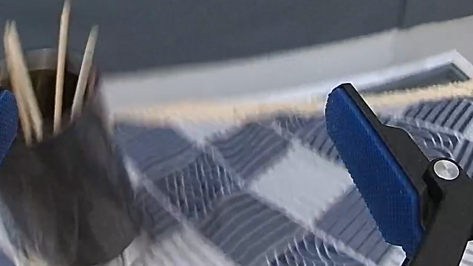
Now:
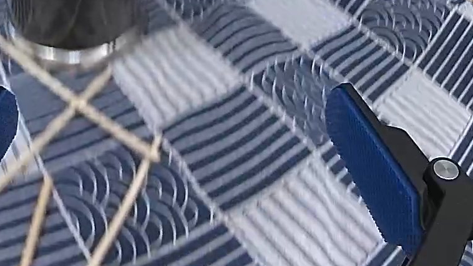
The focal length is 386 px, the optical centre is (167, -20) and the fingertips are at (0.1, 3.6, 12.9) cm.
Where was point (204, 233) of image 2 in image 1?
out of view
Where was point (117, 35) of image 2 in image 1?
[126, 245]
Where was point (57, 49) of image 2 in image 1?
out of view
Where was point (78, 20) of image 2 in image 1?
[82, 239]
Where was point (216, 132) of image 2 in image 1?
out of view
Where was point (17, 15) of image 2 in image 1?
[29, 236]
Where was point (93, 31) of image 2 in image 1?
[100, 247]
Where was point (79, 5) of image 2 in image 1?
[78, 225]
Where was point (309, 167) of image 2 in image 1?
out of view
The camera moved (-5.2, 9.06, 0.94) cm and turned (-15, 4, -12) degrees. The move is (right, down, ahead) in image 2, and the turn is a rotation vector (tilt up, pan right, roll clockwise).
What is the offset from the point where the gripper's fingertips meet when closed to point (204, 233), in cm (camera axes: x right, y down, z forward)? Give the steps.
Match in image 1: out of view, so can't triangulate
Depth by eye ≈ 16.9 cm
Right of the camera ≈ 2.0 cm
Down from the camera ≈ 13.2 cm
Offset = (right, down, depth) - fingertips = (2.0, 13.2, 16.9) - (0.1, 3.6, 12.9) = (1.9, 9.6, 4.0) cm
Between the fingers? no
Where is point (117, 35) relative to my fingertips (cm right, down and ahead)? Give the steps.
Match in image 1: (126, 245)
Lens distortion: too large to triangulate
Depth by eye ≈ 27.5 cm
Right of the camera = (x - centre x) × depth / focal length = (117 - 167) × 27.5 / 386 = -3.6 cm
Down from the camera = (y - centre y) × depth / focal length = (35 - (-20)) × 27.5 / 386 = 3.9 cm
Offset = (right, down, depth) - fingertips = (-3.6, 3.9, 27.5) - (0.1, 3.6, 12.9) = (-3.7, 0.3, 14.6) cm
Between the fingers? no
